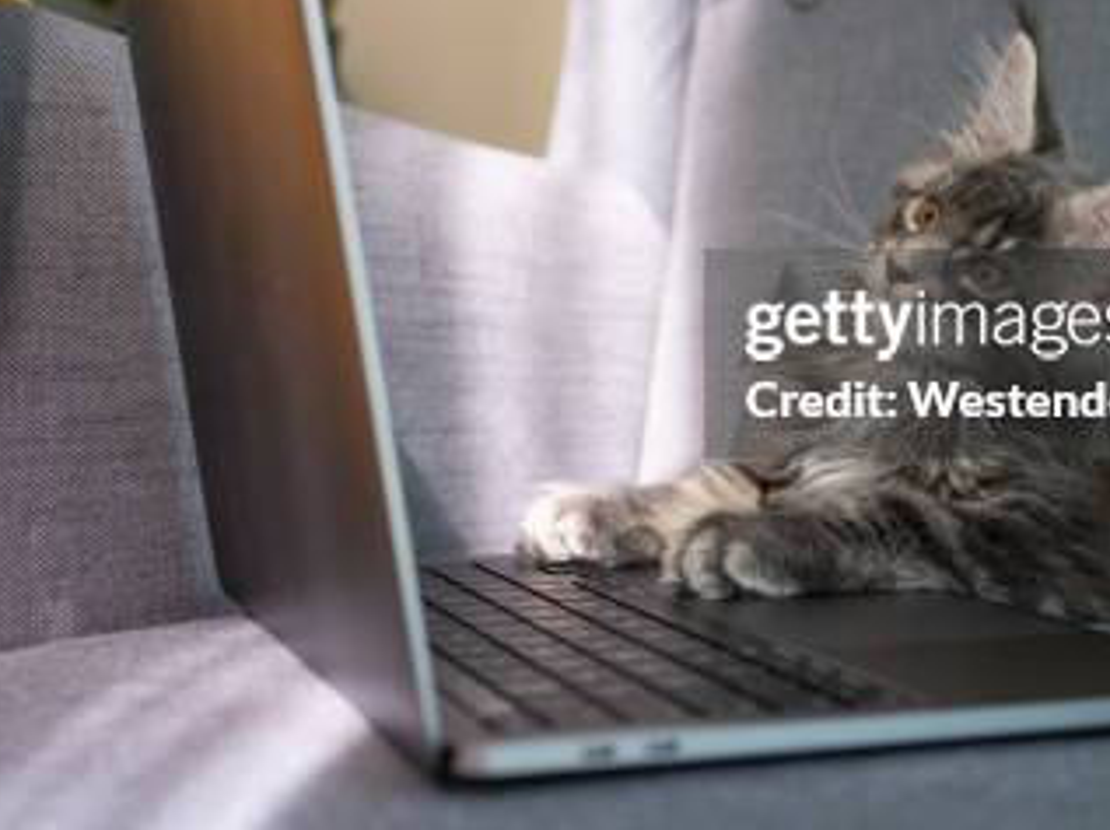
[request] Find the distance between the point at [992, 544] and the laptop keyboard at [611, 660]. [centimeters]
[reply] About 17.3 cm
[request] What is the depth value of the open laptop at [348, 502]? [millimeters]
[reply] About 665 mm
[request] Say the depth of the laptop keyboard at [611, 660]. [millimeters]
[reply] About 708 mm
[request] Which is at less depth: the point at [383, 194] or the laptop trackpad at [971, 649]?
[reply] The laptop trackpad at [971, 649]
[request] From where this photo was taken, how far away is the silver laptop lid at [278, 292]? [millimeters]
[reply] About 698 mm
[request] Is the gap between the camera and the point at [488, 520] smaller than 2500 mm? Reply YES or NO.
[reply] YES
